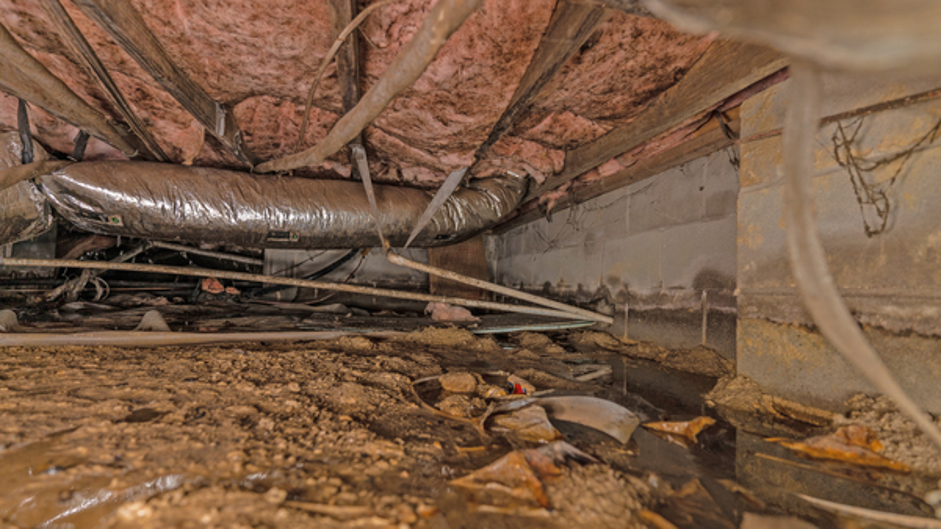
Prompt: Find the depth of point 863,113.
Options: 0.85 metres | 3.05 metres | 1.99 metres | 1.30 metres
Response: 1.30 metres

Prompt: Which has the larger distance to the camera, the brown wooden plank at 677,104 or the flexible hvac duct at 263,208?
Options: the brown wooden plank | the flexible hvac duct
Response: the flexible hvac duct

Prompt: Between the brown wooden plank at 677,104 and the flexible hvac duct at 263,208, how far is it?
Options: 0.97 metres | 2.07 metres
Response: 2.07 metres

